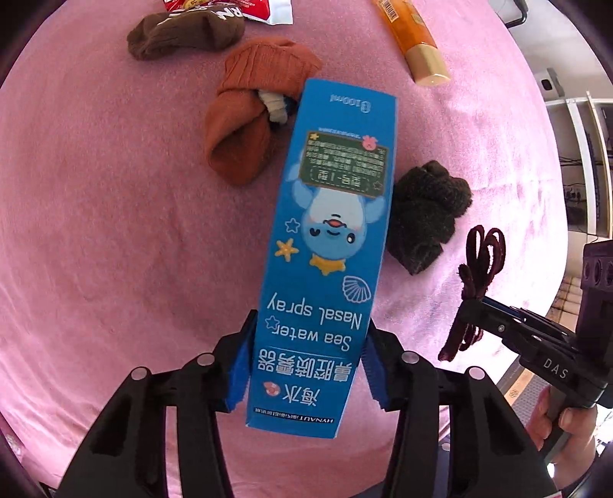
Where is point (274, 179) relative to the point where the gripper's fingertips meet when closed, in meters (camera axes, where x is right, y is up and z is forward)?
(-0.019, 0.081, 0.005)

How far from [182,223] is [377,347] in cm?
12.3

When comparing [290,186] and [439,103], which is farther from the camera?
[439,103]

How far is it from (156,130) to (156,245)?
0.242 feet

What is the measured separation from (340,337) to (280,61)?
5.40 inches

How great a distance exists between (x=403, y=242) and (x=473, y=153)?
0.516 ft

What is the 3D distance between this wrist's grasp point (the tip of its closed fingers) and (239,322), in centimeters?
4.7

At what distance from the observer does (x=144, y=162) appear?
11.2 centimetres

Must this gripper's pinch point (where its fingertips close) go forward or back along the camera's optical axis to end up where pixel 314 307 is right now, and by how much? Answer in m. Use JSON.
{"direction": "back", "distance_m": 0.038}

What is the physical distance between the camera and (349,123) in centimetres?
9.0

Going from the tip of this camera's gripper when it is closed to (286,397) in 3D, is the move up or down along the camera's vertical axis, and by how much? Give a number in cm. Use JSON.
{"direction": "down", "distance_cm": 2.9}

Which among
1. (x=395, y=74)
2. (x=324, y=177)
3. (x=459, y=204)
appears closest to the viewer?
(x=324, y=177)

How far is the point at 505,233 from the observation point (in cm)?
21.5

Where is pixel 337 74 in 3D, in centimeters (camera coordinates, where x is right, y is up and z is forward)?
(2.2, 13.2, 13.3)

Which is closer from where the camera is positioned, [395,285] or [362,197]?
[362,197]

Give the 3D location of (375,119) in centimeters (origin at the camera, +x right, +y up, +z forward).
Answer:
(3.0, 6.1, 9.0)

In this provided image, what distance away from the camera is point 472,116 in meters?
0.175

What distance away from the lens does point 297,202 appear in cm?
9.1

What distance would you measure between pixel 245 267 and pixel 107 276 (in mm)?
99

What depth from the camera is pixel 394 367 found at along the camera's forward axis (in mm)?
72

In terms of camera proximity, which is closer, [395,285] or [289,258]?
[289,258]

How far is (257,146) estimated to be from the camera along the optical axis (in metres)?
0.116

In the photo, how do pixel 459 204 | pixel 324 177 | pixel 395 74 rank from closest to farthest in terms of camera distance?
1. pixel 324 177
2. pixel 459 204
3. pixel 395 74

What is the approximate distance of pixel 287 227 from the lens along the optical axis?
3.60 inches

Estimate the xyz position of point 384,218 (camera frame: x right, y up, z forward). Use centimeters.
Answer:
(3.1, 1.5, 9.1)

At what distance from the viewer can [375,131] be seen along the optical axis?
0.294ft

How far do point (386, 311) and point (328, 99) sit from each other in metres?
0.153
